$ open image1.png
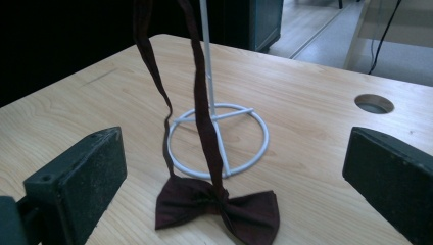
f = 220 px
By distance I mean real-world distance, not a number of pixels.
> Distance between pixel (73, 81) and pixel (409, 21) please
145.2 centimetres
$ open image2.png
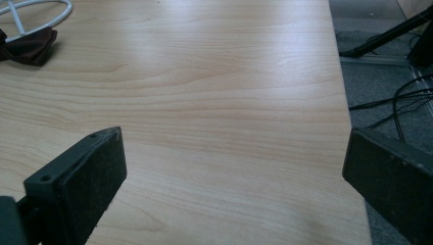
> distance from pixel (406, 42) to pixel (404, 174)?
179.1 centimetres
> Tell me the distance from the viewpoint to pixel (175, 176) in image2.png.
14.2 centimetres
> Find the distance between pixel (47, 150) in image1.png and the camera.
31.0 centimetres
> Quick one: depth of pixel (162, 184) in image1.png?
25.1 centimetres
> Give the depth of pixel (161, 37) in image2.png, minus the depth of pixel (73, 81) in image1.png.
-20.5 centimetres
